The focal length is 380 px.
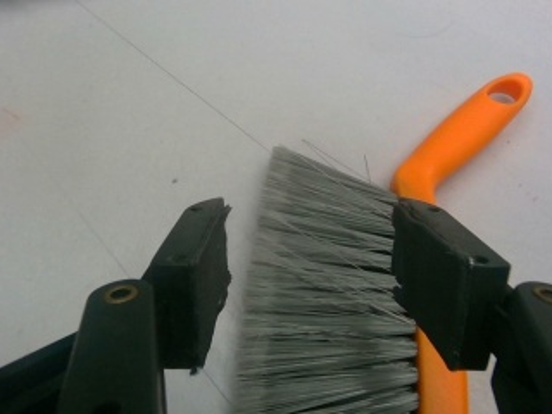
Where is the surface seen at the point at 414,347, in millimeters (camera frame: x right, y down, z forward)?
(53, 53, 142)

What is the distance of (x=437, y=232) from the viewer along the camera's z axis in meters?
0.079

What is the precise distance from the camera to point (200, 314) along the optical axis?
73 millimetres

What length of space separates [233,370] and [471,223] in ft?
0.409

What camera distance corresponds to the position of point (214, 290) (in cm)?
8.3

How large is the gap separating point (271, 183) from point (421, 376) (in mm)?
106

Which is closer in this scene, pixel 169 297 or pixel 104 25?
pixel 169 297

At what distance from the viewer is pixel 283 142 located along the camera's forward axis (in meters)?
0.203

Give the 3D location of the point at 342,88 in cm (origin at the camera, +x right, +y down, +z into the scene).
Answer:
(4.0, -7.1, 22.5)

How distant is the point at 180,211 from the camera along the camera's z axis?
18.0 cm

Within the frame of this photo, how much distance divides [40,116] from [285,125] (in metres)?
0.142

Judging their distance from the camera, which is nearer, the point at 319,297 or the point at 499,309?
the point at 499,309

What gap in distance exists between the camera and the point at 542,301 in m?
0.063

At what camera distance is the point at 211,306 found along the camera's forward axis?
0.263 ft

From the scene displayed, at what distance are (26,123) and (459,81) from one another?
257 mm

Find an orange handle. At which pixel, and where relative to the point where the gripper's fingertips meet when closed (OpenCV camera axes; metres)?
[464,130], offset (0.088, -0.046, 0.079)

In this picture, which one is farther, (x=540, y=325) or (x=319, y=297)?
(x=319, y=297)

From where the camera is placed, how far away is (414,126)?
0.208 meters

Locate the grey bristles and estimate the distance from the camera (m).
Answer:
[326, 328], 0.147 m
